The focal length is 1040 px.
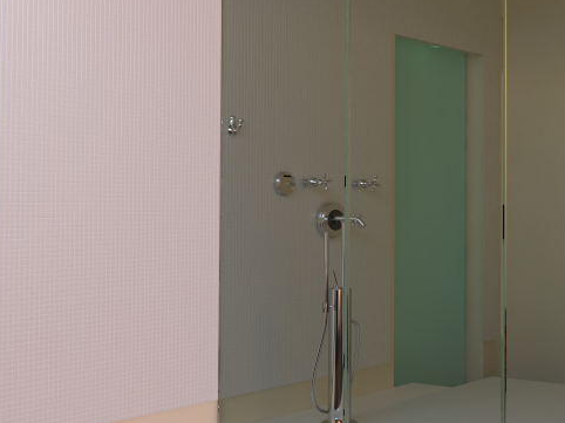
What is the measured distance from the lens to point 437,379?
3.72 metres

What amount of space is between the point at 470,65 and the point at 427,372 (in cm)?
112

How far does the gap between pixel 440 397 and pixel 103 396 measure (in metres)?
1.25

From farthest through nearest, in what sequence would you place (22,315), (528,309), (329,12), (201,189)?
1. (201,189)
2. (329,12)
3. (22,315)
4. (528,309)

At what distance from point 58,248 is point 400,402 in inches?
53.3

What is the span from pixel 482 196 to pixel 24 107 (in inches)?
63.5

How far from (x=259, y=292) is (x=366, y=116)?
0.88 m

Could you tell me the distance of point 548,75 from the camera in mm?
3424

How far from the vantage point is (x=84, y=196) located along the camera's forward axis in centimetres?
389

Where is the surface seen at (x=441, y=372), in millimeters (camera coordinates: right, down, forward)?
(571, 578, 3713)

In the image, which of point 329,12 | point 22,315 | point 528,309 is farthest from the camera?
point 329,12

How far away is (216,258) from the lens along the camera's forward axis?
4409mm

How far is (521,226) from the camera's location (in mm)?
3488

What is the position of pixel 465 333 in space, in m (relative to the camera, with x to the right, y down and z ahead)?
(0.65, 0.43, 3.64)

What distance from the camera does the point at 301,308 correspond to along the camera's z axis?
4.13 m

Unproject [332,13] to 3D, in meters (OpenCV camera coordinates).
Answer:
(0.19, -0.77, 4.04)

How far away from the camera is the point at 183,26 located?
4264 mm

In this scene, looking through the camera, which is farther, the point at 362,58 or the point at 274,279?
the point at 274,279

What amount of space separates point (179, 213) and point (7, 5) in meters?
1.07

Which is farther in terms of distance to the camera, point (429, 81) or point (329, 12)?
point (329, 12)

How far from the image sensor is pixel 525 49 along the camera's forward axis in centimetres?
348

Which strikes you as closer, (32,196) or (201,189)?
(32,196)

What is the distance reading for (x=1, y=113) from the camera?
11.9 ft
